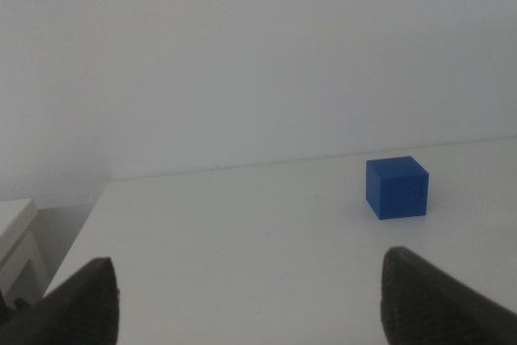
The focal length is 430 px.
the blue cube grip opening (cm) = 6
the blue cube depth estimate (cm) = 46
